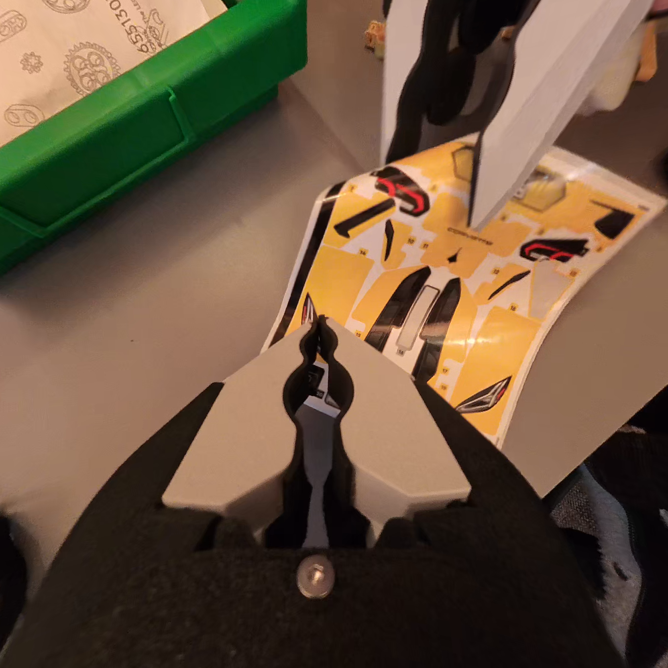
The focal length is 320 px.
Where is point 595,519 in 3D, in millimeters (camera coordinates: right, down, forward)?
(227, 163, 281)

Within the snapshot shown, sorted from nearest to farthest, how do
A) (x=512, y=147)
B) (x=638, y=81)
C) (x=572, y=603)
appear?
(x=572, y=603) → (x=512, y=147) → (x=638, y=81)

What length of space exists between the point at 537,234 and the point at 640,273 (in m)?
0.07

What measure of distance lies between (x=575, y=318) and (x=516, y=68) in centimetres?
11.2

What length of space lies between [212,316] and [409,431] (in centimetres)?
11.5

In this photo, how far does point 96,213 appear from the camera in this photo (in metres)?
0.17

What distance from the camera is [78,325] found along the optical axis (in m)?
0.15

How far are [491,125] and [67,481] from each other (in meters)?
0.21

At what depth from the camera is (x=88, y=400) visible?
14.6 centimetres

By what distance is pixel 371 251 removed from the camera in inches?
5.69

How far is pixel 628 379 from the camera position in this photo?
0.15m

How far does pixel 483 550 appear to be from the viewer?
55mm

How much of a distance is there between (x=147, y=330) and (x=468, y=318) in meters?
0.15

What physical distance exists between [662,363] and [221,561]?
20.3 cm

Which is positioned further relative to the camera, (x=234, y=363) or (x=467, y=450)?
(x=234, y=363)

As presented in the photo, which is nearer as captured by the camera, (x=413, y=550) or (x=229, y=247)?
(x=413, y=550)

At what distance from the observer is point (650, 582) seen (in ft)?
0.80

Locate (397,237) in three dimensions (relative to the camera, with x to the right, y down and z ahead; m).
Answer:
(0.027, -0.041, 0.142)

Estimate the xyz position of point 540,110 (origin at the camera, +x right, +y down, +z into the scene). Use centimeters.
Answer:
(5.8, -6.2, 9.6)

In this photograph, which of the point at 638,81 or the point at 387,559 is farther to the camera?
the point at 638,81

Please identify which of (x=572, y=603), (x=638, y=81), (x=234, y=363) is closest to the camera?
(x=572, y=603)

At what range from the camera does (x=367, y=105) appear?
7.18 inches

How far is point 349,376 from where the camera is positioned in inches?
3.88
